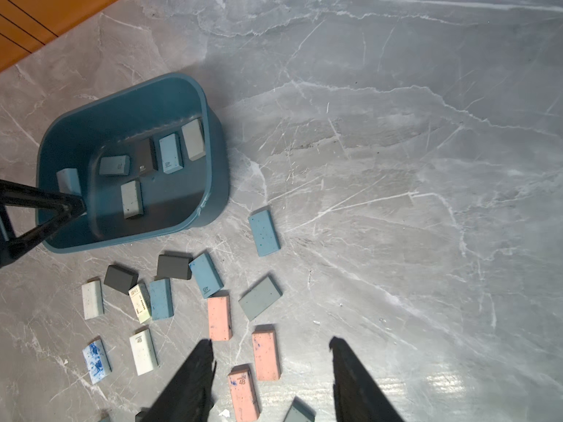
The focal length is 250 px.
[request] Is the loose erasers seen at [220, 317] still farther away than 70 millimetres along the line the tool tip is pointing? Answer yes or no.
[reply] Yes
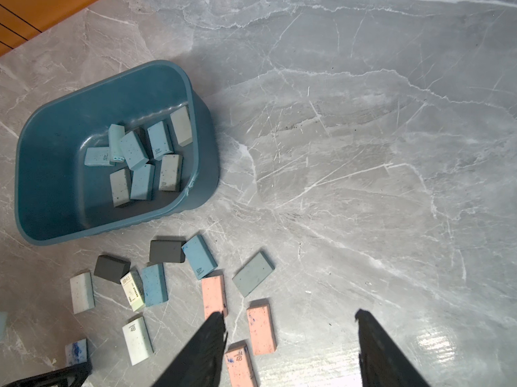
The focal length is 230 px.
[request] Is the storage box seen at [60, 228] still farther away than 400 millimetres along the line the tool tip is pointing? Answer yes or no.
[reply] No
